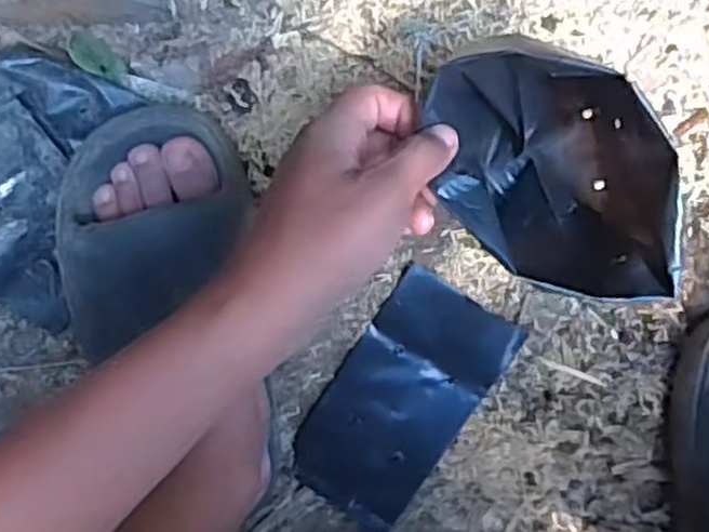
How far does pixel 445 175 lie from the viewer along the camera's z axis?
361 millimetres

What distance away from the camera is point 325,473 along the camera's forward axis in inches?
21.74

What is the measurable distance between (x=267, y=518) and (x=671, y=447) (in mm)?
277

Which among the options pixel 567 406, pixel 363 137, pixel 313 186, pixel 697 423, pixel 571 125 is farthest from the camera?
pixel 567 406

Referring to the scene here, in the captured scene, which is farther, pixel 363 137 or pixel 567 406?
pixel 567 406

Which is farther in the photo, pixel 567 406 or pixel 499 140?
pixel 567 406

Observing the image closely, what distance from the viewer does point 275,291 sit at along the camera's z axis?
12.00 inches

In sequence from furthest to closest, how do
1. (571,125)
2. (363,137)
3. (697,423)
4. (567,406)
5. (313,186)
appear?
(567,406), (697,423), (571,125), (363,137), (313,186)

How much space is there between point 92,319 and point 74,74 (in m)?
0.148

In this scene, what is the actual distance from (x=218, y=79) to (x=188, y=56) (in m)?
0.024

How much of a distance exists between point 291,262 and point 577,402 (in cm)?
30.0

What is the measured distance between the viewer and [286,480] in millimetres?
553

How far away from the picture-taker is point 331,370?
1.767ft

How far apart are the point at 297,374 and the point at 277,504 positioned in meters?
0.096

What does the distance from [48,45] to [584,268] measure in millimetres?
352

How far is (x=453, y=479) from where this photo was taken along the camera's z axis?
1.814ft

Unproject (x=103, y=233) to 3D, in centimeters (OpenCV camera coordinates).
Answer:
(-14.4, -1.9, 44.3)

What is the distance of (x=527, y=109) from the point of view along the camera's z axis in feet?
1.355

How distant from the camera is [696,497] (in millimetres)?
491

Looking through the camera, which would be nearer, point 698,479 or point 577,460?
point 698,479

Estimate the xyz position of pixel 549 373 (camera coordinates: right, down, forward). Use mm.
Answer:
(131, 72, 532)

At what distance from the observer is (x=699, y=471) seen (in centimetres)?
48.5

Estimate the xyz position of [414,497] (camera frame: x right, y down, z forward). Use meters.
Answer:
(0.042, 0.164, 0.556)
